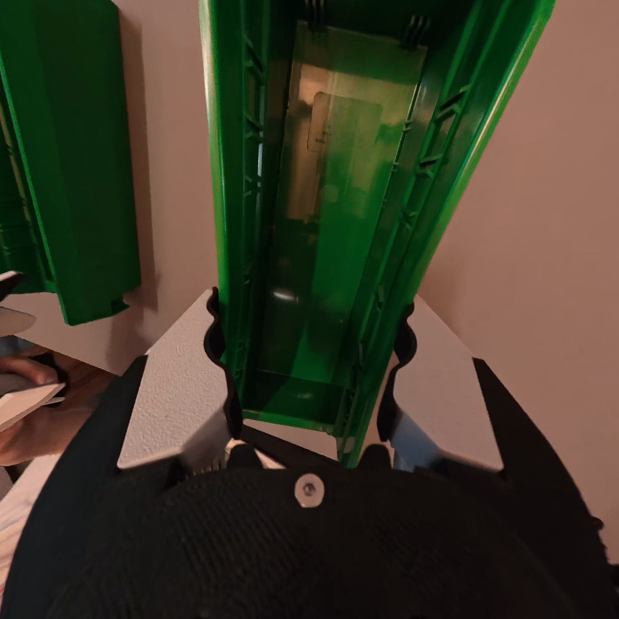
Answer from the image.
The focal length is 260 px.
Tell me how far it is between the surface at <525, 204> and the surface at <95, 193>. [m] A rough figure will do.
=> 0.38 m.
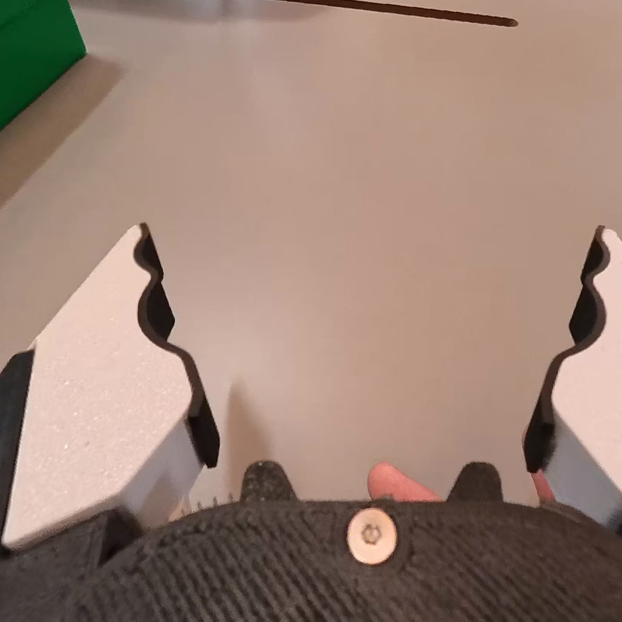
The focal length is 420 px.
Tell me how far it is between the surface at <169, 68> and the surface at <12, 308>. [m] A rough figure will do.
=> 0.22 m.
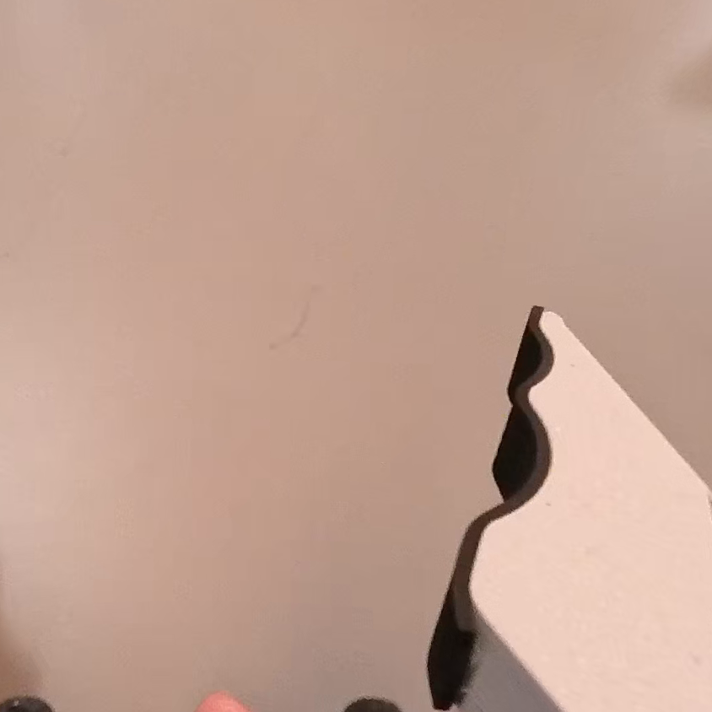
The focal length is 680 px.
Tell me how far it is between the surface at <228, 638> and the surface at <542, 571>. [m] A rough figure will do.
=> 0.11 m.
